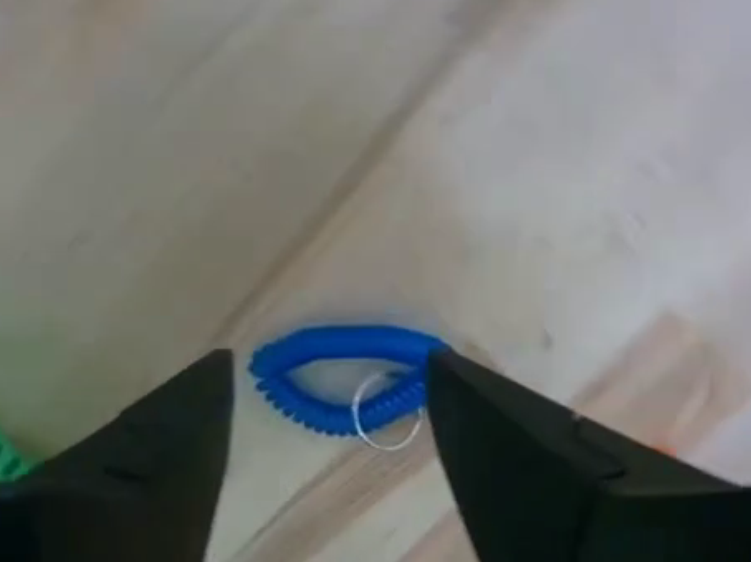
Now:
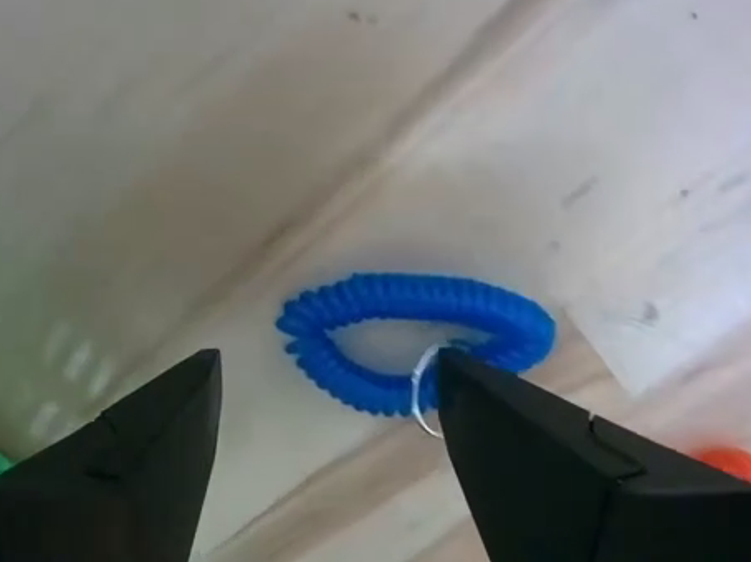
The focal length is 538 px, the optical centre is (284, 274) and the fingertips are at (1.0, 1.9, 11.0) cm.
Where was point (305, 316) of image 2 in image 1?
[269, 361]
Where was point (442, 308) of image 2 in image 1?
[374, 348]
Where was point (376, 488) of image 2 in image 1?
[351, 502]
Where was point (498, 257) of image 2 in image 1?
[420, 300]
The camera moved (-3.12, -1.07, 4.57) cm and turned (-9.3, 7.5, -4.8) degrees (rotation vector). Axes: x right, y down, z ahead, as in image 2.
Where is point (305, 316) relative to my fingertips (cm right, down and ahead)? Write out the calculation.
Match in image 1: (269, 361)
Lens distortion: small
Corrected for the turn = (269, 361) rotated by (9.3, -7.5, 4.8) degrees = (195, 269)
Disparity in x = 195 - 305 = -110 px
Pixels from centre = 195 - 284 = -89 px
Depth = (focal length * move right - pixels from centre * move ahead) / disparity = (538 * (-3.12) - (-89) * 4.57) / (-110) = (-1678.56 - (-406.73)) / (-110) = -1271.83 / (-110) = 11.6 cm
Right of the camera = (x - centre x) * depth / focal length = (305 - 284) * 11.6 / 538 = 0.5 cm
Down from the camera = (y - centre y) * depth / focal length = (316 - 274) * 11.6 / 538 = 0.9 cm
Offset = (right, down, depth) - fingertips = (0.5, 0.9, 11.6) - (1.0, 1.9, 11.0) = (-0.5, -1.0, 0.6) cm
Would closing now pinch that exact spot? maybe
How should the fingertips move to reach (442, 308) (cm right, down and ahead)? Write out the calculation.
Match in image 1: (374, 348)
Lens distortion: small
Corrected for the turn = (374, 348) rotated by (9.3, -7.5, 4.8) degrees = (299, 264)
Disparity in x = 299 - 442 = -143 px
Pixels from centre = 299 - 284 = 15 px
Depth = (focal length * move right - pixels from centre * move ahead) / disparity = (538 * (-3.12) - 15 * 4.57) / (-143) = (-1678.56 - 68.55) / (-143) = -1747.11 / (-143) = 12.2 cm
Right of the camera = (x - centre x) * depth / focal length = (442 - 284) * 12.2 / 538 = 3.6 cm
Down from the camera = (y - centre y) * depth / focal length = (308 - 274) * 12.2 / 538 = 0.8 cm
Offset = (right, down, depth) - fingertips = (3.6, 0.8, 12.2) - (1.0, 1.9, 11.0) = (2.6, -1.1, 1.2) cm
Would closing now pinch that exact spot? no
